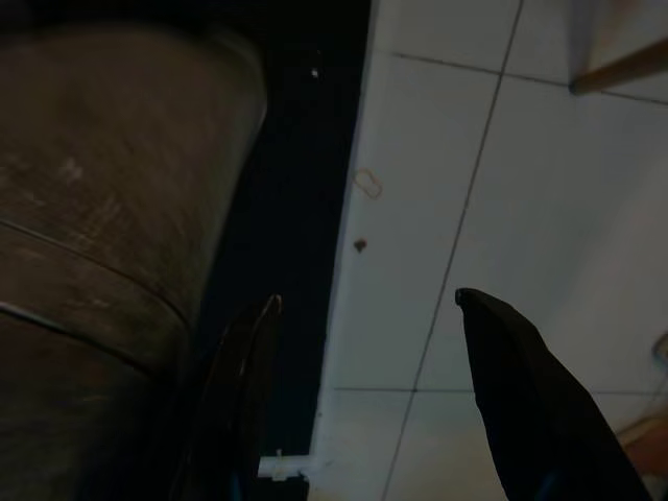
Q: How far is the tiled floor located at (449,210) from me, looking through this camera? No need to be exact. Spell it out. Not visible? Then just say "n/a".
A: seventy centimetres
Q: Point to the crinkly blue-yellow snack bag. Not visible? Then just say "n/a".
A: n/a
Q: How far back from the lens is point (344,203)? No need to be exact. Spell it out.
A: sixty-eight centimetres
